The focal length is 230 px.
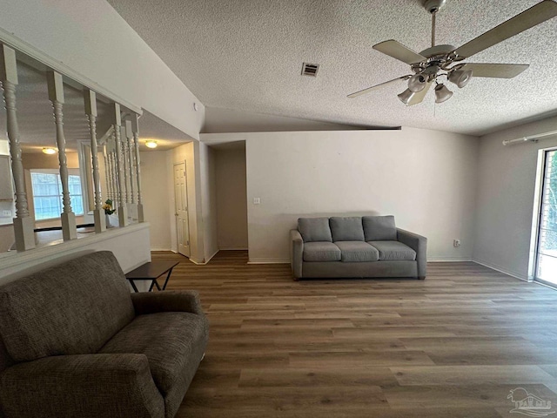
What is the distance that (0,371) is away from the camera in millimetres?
1133

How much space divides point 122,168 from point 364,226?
3695 millimetres

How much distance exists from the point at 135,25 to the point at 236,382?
3338 millimetres

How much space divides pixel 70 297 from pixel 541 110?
16.9ft

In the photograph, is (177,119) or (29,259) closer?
(29,259)

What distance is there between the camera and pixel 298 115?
14.4 ft

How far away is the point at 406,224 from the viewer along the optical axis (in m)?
4.37

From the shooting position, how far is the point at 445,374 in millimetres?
1741

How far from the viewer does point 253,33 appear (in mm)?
2201

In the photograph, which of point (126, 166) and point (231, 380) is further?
point (126, 166)

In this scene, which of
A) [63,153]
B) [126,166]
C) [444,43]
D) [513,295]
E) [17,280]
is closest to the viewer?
[17,280]

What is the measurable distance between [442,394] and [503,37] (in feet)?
7.57

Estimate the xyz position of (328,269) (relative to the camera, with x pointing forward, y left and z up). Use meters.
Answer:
(3.54, -0.77, -0.93)

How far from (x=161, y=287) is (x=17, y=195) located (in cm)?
229

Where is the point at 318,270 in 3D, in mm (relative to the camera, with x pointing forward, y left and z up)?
(3533, -623, -945)

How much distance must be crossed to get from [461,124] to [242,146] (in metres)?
3.98

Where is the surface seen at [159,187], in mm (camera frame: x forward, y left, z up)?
(5211, 2699, 484)

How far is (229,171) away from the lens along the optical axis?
536cm

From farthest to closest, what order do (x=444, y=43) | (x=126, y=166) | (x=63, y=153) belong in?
(x=126, y=166), (x=444, y=43), (x=63, y=153)

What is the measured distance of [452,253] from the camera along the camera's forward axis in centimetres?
439

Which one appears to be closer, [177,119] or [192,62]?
[192,62]

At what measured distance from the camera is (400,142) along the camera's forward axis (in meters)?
4.25

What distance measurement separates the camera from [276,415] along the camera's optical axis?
144 cm
